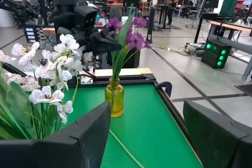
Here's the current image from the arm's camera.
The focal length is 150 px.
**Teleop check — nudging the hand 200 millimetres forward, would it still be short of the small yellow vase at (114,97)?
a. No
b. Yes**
b

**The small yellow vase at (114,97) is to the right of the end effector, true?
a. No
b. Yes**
a

